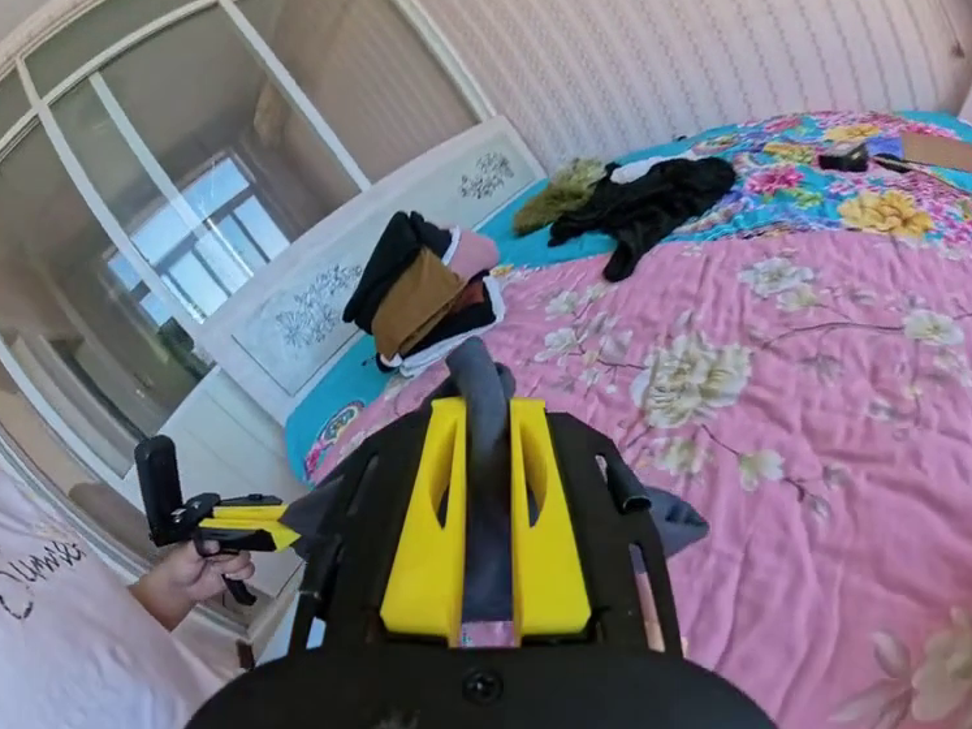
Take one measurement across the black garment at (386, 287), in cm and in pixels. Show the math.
True size ≈ 27.8 cm
Edge pixels: (363, 329), (426, 221)
Apparent size = √((426 − 363)² + (329 − 221)²) = 125 px
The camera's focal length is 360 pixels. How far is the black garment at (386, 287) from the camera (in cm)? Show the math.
Depth = focal length × true size / apparent size = 360 × 27.8 / 125 = 80.1 cm
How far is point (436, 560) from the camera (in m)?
0.069
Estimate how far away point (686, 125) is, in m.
1.168
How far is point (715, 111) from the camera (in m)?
1.037
